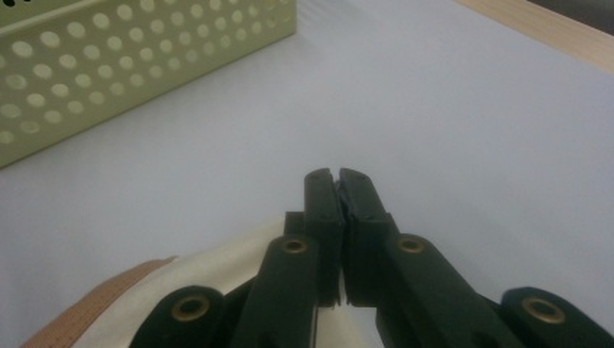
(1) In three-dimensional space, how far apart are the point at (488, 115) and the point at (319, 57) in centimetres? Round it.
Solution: 14 cm
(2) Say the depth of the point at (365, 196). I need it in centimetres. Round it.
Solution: 8 cm
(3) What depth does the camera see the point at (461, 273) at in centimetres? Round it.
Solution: 17 cm
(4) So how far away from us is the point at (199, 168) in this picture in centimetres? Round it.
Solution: 21 cm
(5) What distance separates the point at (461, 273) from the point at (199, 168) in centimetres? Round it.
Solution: 17 cm
